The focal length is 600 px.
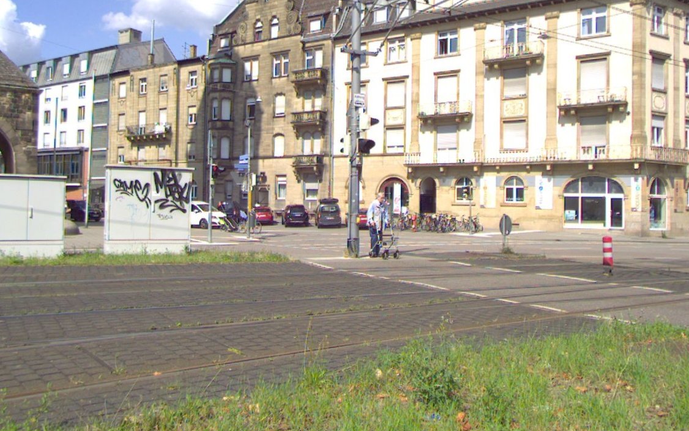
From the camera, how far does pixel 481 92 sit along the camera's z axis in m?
45.0

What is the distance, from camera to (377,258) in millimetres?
14824

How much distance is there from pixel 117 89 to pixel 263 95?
845 inches

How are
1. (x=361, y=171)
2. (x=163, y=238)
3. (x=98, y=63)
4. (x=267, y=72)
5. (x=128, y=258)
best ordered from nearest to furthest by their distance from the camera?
(x=128, y=258) → (x=163, y=238) → (x=361, y=171) → (x=267, y=72) → (x=98, y=63)

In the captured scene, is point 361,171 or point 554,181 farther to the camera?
point 361,171

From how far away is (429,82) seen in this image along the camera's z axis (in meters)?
47.0

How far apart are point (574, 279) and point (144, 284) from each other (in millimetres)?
7956

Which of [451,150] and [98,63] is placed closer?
[451,150]

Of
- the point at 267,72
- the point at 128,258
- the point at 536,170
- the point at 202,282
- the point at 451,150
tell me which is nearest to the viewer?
the point at 202,282

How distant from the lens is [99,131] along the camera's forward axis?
6800 cm

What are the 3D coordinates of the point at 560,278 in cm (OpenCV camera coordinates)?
(416, 115, 1223)

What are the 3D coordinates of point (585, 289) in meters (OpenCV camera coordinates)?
(4.04, 1.18, 10.70)

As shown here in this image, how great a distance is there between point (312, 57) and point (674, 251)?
1467 inches

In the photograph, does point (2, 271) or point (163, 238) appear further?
point (163, 238)

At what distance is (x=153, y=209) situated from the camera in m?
14.1

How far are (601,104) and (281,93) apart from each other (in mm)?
26500

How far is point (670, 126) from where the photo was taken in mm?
42163

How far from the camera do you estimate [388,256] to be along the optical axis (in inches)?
604

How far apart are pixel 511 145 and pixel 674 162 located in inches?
403

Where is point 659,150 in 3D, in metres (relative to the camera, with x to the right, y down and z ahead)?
(20.07, -4.05, 40.65)

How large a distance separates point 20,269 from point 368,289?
6.36m

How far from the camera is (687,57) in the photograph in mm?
43292

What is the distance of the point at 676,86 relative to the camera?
42.7 metres
